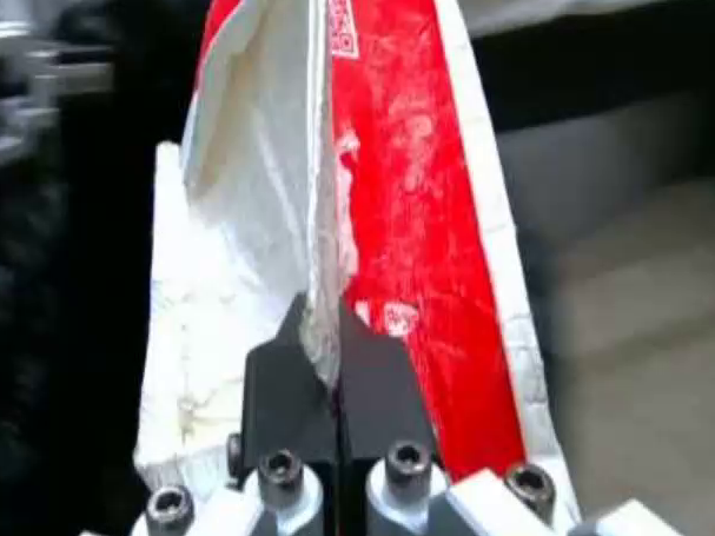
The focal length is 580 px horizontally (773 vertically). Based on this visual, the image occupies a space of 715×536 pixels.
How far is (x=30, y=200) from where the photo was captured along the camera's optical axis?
229 millimetres

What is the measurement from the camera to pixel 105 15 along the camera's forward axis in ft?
0.796

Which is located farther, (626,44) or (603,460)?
(626,44)

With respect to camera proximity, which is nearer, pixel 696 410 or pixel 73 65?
pixel 73 65

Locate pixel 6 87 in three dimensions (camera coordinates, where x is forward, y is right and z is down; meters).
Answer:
(0.200, -0.131, -0.051)

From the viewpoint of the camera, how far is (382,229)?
0.169m

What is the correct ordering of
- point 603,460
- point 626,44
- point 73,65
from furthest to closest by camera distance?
point 626,44
point 603,460
point 73,65

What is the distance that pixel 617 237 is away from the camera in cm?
105.4

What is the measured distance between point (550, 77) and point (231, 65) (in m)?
0.704

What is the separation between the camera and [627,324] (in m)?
0.861

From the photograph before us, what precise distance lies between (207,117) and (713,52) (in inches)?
37.51

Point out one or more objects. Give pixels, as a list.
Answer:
- packet [406,161]
- bin [5,350]

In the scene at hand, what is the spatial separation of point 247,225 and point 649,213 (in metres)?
1.108

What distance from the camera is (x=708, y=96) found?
38.46 inches

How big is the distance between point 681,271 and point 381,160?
0.930 meters

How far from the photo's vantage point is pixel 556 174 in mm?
859

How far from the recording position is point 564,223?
904 mm

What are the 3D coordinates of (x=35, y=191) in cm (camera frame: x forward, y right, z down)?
(23.0, -13.7, -2.4)
